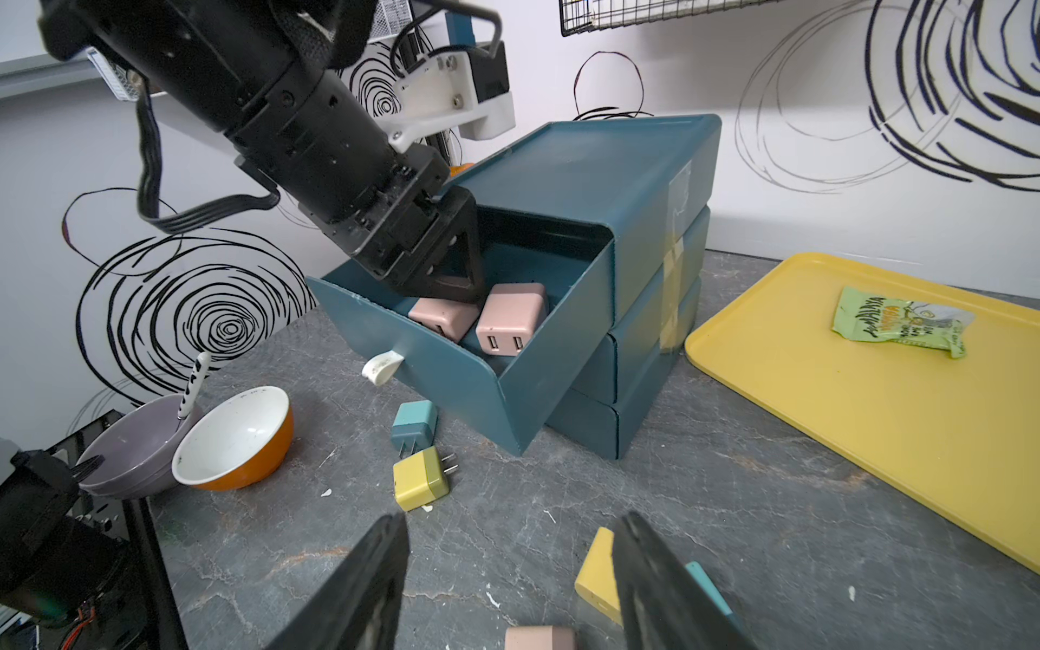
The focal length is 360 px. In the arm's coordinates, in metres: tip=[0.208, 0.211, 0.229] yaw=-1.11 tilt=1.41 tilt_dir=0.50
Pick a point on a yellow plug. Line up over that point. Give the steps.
Yellow plug: at (420, 483)
Going straight down, the gripper lands: below the image
Gap right in the image ≈ -0.128 m
Gap up in the image ≈ 0.143 m
Image right, in the arm's axes = (cos(yaw), sin(yaw)) = (cos(-1.11), sin(-1.11)) = (0.445, -0.896)
Image up, in the arm's axes = (-sin(yaw), cos(yaw)) = (0.896, 0.445)
Move = gap right × image right + gap up × image up = -0.128 × (0.445, -0.896) + 0.143 × (0.896, 0.445) = (0.071, 0.178) m
New position = tip + move = (0.208, 0.211) + (0.071, 0.178) = (0.279, 0.389) m
Length of the move = √(0.071² + 0.178²) = 0.192 m
Lined up already (within 0.02 m)? 0.192 ≥ 0.02, so no
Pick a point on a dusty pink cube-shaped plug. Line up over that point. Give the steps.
Dusty pink cube-shaped plug: at (514, 307)
Going straight down, the gripper lands: below the image
Gap right in the image ≈ -0.006 m
Gap up in the image ≈ 0.155 m
Image right, in the arm's axes = (cos(yaw), sin(yaw)) = (cos(-1.11), sin(-1.11)) = (0.445, -0.896)
Image up, in the arm's axes = (-sin(yaw), cos(yaw)) = (0.896, 0.445)
Move = gap right × image right + gap up × image up = -0.006 × (0.445, -0.896) + 0.155 × (0.896, 0.445) = (0.136, 0.074) m
New position = tip + move = (0.208, 0.211) + (0.136, 0.074) = (0.344, 0.285) m
Length of the move = √(0.136² + 0.074²) = 0.155 m
Lined up already (within 0.02 m)? 0.155 ≥ 0.02, so no
